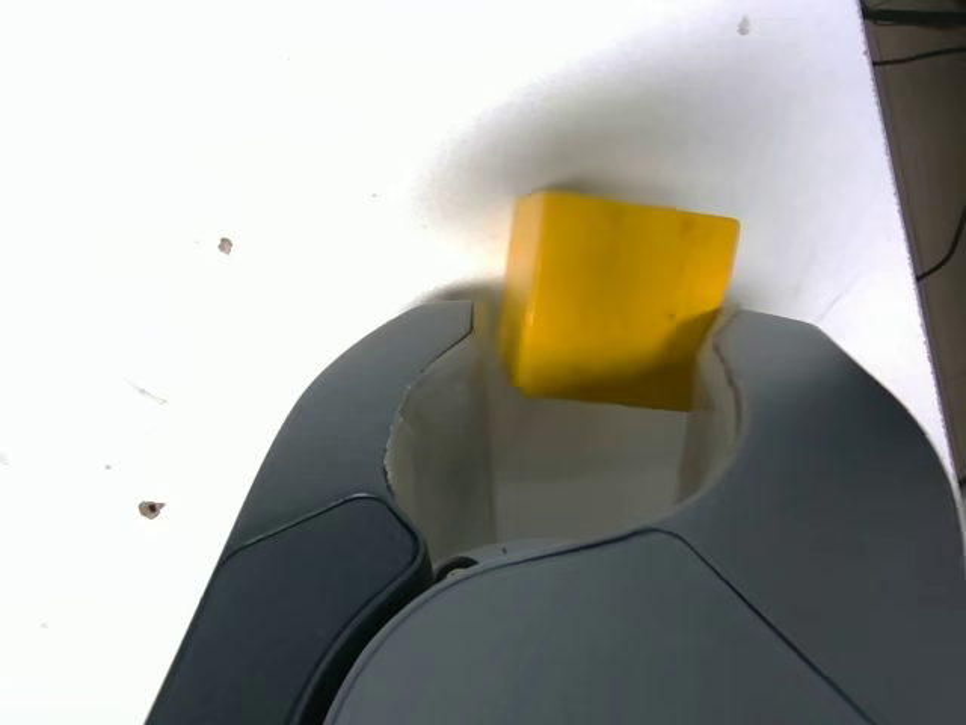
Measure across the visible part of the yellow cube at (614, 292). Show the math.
Physical span ≈ 3.8 cm
Opposite edges: (598, 402), (628, 205)
Span in pixels = √((628 − 598)² + (402 − 205)²) = 199 px
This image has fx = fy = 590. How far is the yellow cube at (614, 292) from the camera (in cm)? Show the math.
Depth = focal length × physical span / span in pixels = 590 × 3.8 / 199 = 11.3 cm
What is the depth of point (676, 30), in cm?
14.0
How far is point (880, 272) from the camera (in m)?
0.16
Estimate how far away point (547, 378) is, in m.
0.12
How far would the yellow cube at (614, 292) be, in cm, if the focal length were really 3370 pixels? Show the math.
Depth = focal length × physical span / span in pixels = 3370 × 3.8 / 199 = 64.4 cm
